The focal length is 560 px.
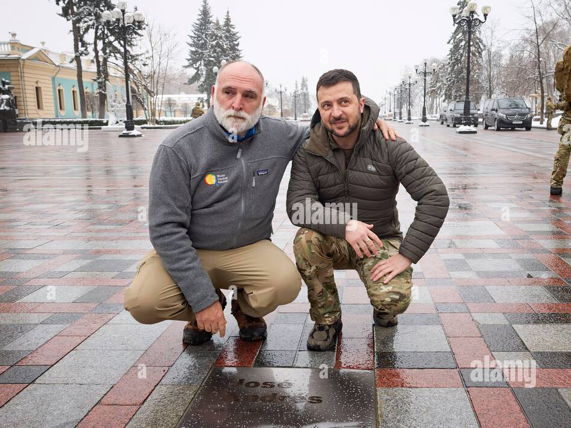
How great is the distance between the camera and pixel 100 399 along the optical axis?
2.68 meters

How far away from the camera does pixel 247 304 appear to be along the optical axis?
333cm

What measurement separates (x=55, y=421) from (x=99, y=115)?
178 feet

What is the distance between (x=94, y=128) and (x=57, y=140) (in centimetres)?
1330

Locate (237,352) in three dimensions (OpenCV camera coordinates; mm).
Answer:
(-277, 794, 3205)

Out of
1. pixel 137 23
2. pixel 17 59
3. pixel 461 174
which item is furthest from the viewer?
pixel 17 59

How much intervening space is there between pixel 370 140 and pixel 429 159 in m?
11.7

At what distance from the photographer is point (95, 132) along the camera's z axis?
118 feet

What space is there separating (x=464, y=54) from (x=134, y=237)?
179 feet

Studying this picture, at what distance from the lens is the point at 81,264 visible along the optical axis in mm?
5116

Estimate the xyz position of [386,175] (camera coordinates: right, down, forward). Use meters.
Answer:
(0.59, -0.22, 3.27)

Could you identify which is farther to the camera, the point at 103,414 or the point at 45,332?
the point at 45,332

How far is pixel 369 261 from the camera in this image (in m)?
3.30

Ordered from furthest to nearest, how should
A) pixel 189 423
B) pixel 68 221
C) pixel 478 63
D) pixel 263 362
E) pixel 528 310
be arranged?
pixel 478 63 → pixel 68 221 → pixel 528 310 → pixel 263 362 → pixel 189 423

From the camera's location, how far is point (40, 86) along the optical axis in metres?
48.9

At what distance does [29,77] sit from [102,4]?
27.2 feet

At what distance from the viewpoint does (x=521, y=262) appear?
4792 mm

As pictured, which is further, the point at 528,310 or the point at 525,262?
the point at 525,262

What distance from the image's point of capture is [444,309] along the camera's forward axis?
3.75 m

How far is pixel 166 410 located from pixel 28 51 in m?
52.5

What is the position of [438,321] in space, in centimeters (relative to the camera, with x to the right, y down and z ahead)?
(99, 69, 353)

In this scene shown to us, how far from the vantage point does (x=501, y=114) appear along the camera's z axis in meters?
31.1

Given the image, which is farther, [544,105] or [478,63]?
[478,63]
